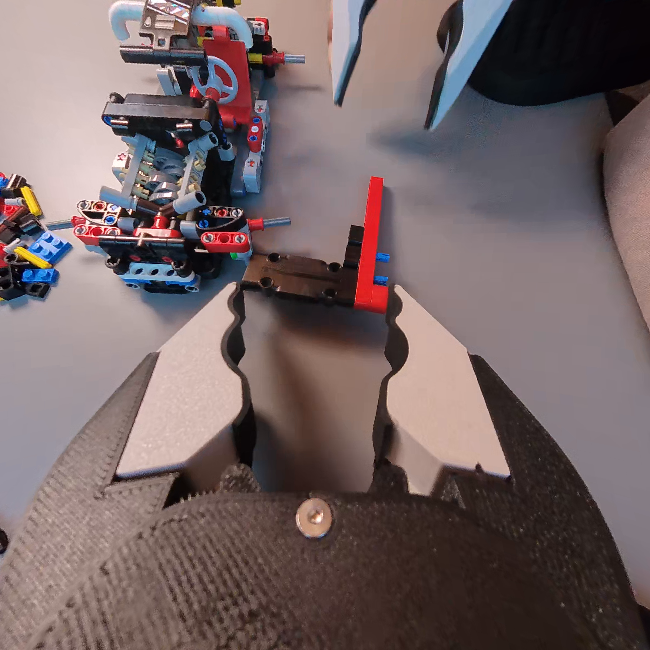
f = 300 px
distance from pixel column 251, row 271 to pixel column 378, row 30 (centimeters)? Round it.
27
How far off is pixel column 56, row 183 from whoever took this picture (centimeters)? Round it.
19
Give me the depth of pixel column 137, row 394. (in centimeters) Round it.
8
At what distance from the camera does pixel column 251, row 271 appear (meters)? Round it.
0.15
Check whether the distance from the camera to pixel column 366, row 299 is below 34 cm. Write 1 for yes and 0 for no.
1
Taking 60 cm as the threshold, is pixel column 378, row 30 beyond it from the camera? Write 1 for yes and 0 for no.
0
